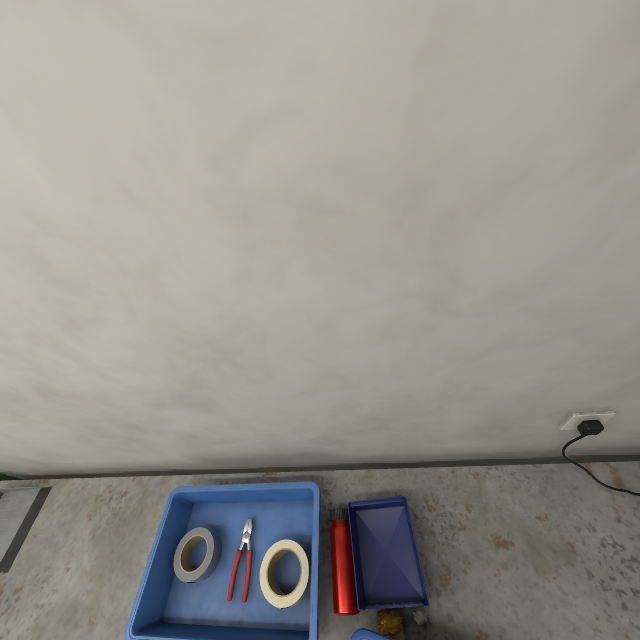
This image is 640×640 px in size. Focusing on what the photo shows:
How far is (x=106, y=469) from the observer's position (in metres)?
1.155

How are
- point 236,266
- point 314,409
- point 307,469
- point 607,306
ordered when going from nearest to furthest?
point 236,266, point 607,306, point 314,409, point 307,469

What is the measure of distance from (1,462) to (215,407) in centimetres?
113.4

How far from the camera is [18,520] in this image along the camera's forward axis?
1.009 m

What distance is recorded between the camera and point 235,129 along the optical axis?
265mm

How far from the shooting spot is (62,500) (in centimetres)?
102.7

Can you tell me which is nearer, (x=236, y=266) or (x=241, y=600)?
(x=236, y=266)

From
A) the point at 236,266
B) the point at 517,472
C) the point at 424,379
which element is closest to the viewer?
the point at 236,266

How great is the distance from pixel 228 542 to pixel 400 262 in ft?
3.003

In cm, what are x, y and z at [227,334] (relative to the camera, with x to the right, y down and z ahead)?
(-15.7, 2.5, 48.9)

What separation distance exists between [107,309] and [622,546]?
115.8cm

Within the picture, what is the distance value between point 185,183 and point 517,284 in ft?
1.402

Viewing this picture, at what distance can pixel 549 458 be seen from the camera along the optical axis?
0.893 metres

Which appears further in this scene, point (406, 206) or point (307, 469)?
point (307, 469)

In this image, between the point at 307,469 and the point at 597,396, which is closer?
the point at 597,396

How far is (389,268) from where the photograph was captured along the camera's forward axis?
376mm

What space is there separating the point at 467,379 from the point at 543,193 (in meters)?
0.373

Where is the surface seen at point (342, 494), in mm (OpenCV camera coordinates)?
(66, 509, 841)

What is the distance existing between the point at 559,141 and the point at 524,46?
0.090 m

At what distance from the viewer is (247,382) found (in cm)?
60.7

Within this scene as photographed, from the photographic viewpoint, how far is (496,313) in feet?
1.414

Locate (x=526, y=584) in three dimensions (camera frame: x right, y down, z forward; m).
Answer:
(0.460, 0.590, 0.643)

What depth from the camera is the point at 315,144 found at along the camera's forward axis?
272 millimetres
